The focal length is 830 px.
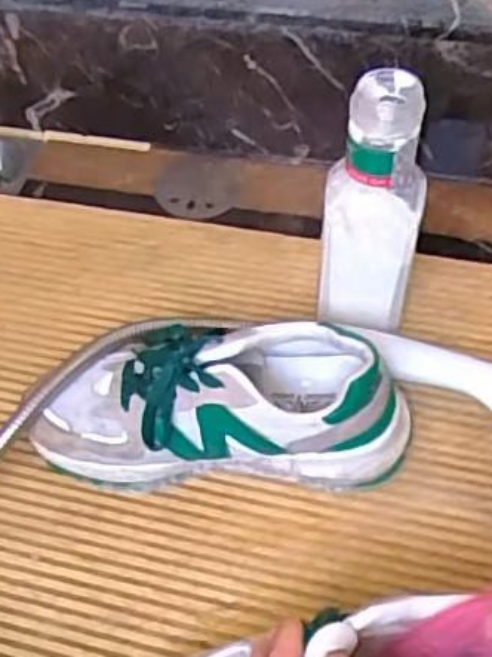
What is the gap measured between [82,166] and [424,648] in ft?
1.68

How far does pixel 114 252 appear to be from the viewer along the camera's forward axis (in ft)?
2.15

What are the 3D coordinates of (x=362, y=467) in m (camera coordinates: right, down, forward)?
(0.072, 0.087, 0.522)

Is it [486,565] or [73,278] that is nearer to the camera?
[486,565]

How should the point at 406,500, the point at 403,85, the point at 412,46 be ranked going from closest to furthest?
the point at 403,85 → the point at 406,500 → the point at 412,46

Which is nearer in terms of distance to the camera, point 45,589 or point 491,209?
point 45,589

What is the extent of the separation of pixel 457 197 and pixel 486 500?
0.28 metres

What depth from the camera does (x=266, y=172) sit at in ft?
2.41

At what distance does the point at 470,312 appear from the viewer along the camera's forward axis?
0.62 meters

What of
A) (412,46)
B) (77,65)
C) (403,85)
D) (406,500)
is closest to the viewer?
(403,85)

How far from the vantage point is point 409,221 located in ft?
1.68

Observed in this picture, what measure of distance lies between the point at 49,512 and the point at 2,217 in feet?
0.88

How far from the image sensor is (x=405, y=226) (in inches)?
20.24

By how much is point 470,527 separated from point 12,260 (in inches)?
15.45

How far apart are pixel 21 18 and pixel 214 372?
14.56 inches

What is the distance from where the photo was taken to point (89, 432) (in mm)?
506

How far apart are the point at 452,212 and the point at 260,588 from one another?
0.36 metres

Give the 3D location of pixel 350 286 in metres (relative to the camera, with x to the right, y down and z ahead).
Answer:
(0.068, -0.027, 0.549)

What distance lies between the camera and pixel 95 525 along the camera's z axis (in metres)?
0.52

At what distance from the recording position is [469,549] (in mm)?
511

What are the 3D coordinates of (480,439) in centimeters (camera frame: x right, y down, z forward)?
(15.4, 7.3, 55.9)

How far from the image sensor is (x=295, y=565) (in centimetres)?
50.6

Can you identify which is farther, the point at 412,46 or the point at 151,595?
the point at 412,46
